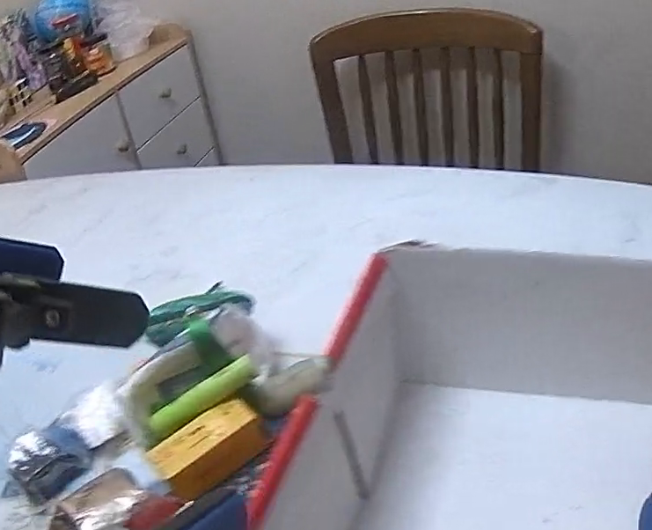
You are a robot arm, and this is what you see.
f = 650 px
lens-to-point (407,356) distance:
40.5 centimeters.
point (583,163) observed depth:
111.8 centimeters.
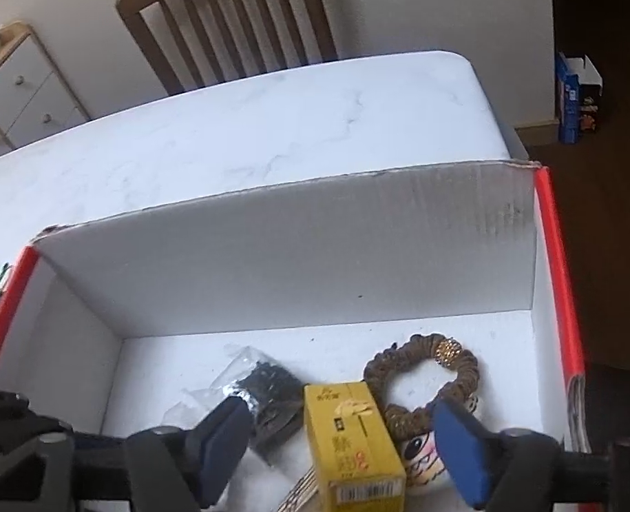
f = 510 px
lens-to-point (273,194) distance:
22.5 centimeters.
point (317,89) observed depth:
44.4 centimeters.
